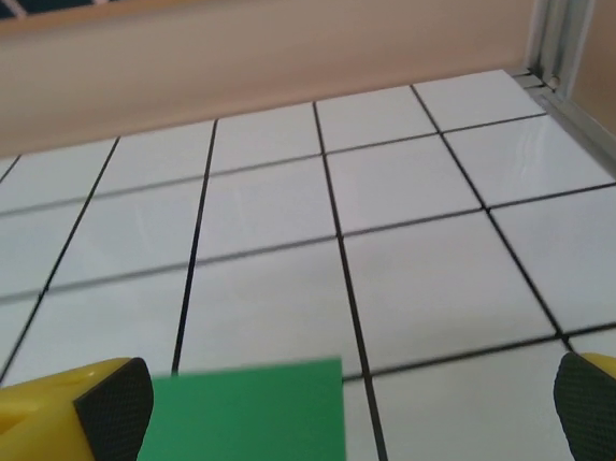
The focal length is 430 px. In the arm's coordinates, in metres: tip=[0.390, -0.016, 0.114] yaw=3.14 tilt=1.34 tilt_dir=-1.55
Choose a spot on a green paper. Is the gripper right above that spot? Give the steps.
Green paper: at (261, 421)
Spot straight below the gripper: below the image
Gap right in the image ≈ -0.056 m
Gap up in the image ≈ 0.043 m
Image right, in the arm's axes = (cos(yaw), sin(yaw)) = (cos(3.14), sin(3.14)) = (-1.000, 0.002)
Image up, in the arm's axes = (-sin(yaw), cos(yaw)) = (-0.002, -1.000)
Move = gap right × image right + gap up × image up = -0.056 × (-1.000, 0.002) + 0.043 × (-0.002, -1.000) = (0.056, -0.043) m
Target = tip + move = (0.390, -0.016) + (0.056, -0.043) = (0.446, -0.059) m
Length of the move = √(0.056² + (-0.043)²) = 0.071 m
Lined up (within 0.02 m)? 0.071 ≥ 0.02, so no
